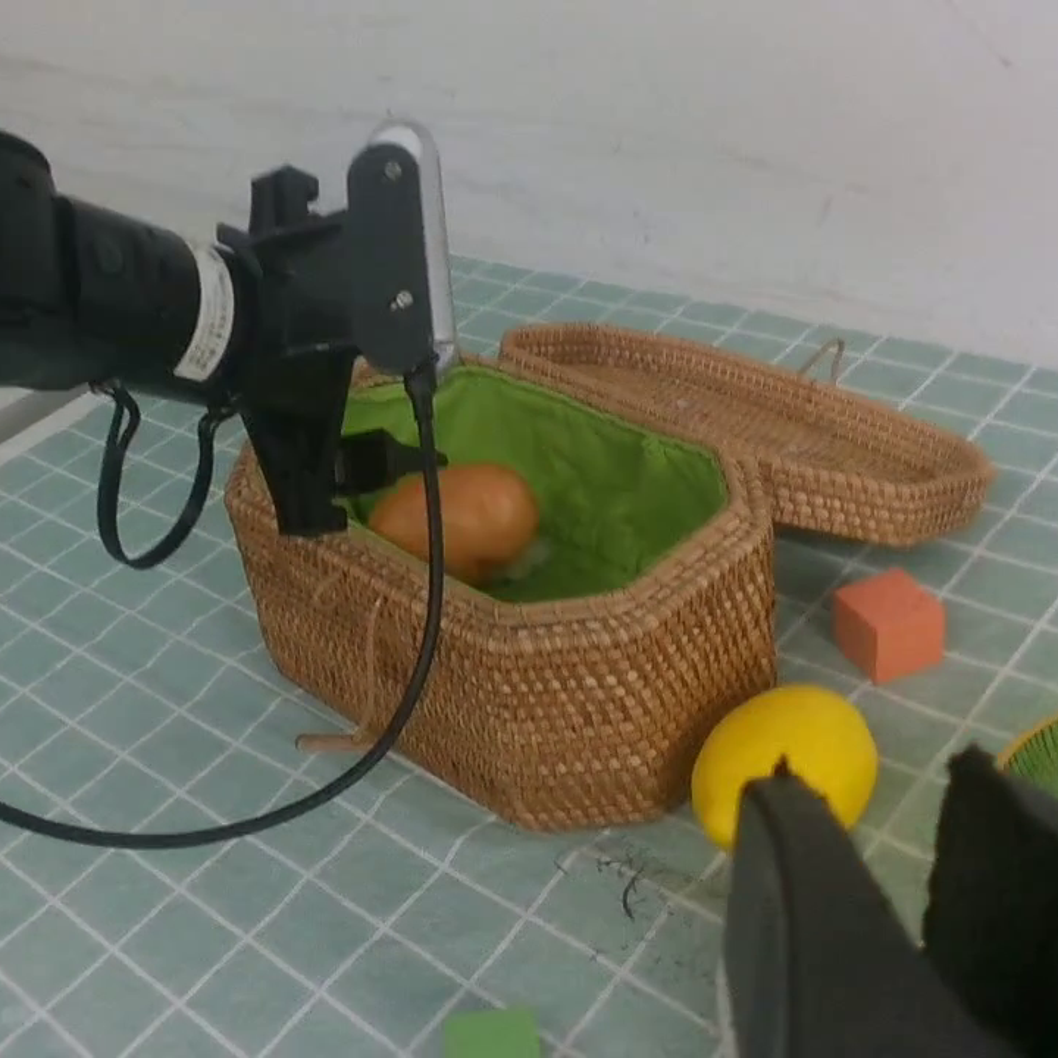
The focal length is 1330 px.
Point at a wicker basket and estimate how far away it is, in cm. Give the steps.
Pixel: (879, 479)
Edge pixels: (504, 338), (971, 519)
Apparent size = sqrt((971 - 504)^2 + (519 - 338)^2) = 501 px
Physical size: about 26.2 cm
Distance from the camera = focal length * physical size / apparent size = 1330 * 26.2 / 501 = 69.6 cm
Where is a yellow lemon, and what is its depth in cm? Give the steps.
Pixel: (801, 725)
Edge pixels: (693, 779), (875, 746)
Apparent size = sqrt((875 - 693)^2 + (779 - 746)^2) = 185 px
Physical size: about 7.5 cm
Distance from the camera = focal length * physical size / apparent size = 1330 * 7.5 / 185 = 53.9 cm
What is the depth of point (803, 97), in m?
0.854
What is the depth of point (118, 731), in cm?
73.3
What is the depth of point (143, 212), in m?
1.495
